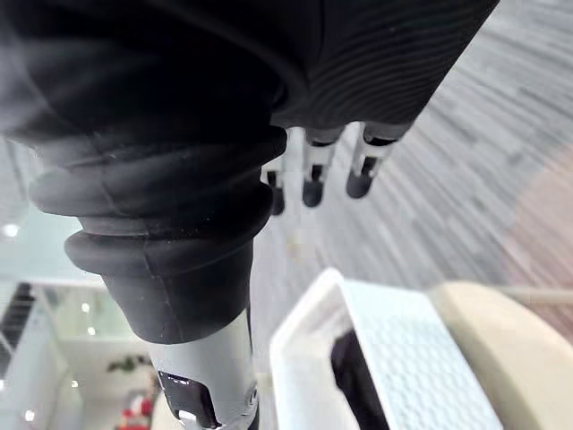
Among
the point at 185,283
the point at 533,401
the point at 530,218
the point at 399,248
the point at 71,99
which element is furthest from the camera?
the point at 399,248

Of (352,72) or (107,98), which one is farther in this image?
(352,72)

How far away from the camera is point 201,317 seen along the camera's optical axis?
0.218 ft

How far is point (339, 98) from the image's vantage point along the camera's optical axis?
0.228 feet

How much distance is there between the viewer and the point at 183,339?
6.8 centimetres

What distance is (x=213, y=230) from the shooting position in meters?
0.058

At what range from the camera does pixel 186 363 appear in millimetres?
71

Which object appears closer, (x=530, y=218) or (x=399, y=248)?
(x=530, y=218)

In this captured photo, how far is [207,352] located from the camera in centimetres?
7.2

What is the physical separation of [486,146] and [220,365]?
2.736 feet

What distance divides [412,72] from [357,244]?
1036mm

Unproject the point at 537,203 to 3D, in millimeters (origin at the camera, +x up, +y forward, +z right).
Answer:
(48, 578, 557)

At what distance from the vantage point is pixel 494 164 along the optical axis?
25.73 inches

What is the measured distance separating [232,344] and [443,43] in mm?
92

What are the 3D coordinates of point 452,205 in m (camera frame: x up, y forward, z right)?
(0.056, 0.737, 0.471)

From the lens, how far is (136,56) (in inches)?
1.51

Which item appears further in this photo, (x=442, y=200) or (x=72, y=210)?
(x=442, y=200)

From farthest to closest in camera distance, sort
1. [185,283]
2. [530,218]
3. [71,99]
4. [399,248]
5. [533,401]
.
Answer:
[399,248] → [530,218] → [533,401] → [185,283] → [71,99]

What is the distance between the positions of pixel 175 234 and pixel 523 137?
0.823 metres

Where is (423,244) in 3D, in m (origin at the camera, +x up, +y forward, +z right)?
(-0.054, 0.808, 0.428)

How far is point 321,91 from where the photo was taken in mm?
66

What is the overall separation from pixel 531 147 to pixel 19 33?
83.0cm

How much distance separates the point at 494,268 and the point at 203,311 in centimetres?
78.0
